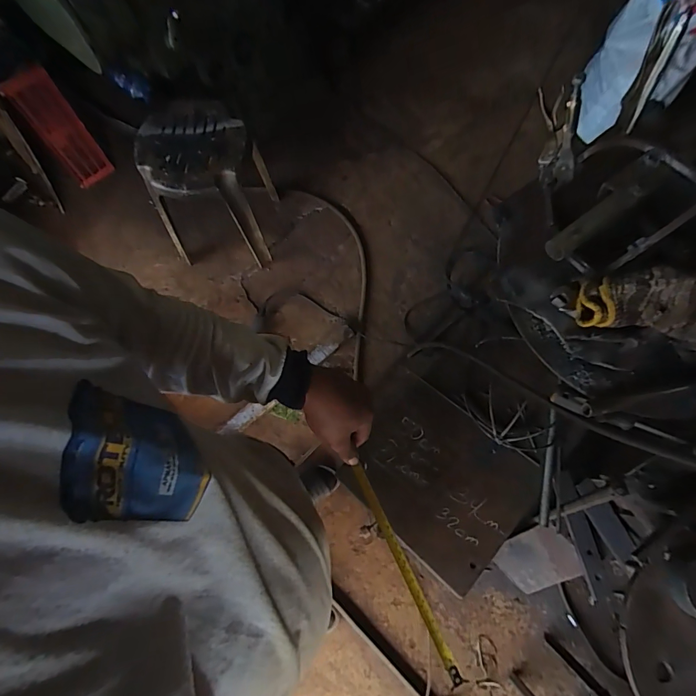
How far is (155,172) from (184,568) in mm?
1183

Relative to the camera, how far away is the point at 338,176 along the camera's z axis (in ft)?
5.253

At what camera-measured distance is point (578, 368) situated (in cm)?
56.7

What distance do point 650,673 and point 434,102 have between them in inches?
75.96

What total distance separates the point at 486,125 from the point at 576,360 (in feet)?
5.132

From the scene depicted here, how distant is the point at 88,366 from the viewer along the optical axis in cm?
21.8

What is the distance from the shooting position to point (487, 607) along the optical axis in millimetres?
1200

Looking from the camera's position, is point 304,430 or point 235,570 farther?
point 304,430

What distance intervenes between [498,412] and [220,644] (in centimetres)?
74.0

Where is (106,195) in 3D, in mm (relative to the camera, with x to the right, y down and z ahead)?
(-945, -597, 1586)

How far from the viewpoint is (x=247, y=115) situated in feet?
4.615

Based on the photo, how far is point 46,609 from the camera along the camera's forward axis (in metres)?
0.172

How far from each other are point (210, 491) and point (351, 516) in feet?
3.655

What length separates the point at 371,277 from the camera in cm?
153.9

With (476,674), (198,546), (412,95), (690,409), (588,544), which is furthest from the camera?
(412,95)

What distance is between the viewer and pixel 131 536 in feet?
0.680

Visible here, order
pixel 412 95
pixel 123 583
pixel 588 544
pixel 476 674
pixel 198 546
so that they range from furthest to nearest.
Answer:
pixel 412 95 → pixel 476 674 → pixel 588 544 → pixel 198 546 → pixel 123 583

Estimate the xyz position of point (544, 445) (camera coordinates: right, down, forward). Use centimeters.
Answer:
(39.3, 19.5, 81.1)

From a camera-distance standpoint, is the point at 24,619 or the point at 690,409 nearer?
the point at 24,619

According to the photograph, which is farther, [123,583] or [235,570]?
[235,570]

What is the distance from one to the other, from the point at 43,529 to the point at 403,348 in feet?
4.163

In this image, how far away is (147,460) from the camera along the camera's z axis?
0.226m

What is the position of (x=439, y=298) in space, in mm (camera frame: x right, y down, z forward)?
(329, -178, 1464)
